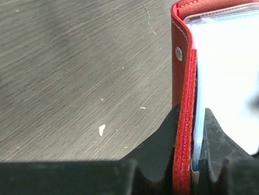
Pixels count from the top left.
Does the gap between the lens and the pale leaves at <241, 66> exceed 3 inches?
Yes
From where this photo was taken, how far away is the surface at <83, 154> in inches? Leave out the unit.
10.7
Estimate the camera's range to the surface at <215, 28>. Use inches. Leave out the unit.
5.2
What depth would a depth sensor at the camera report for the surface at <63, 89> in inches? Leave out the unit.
10.2
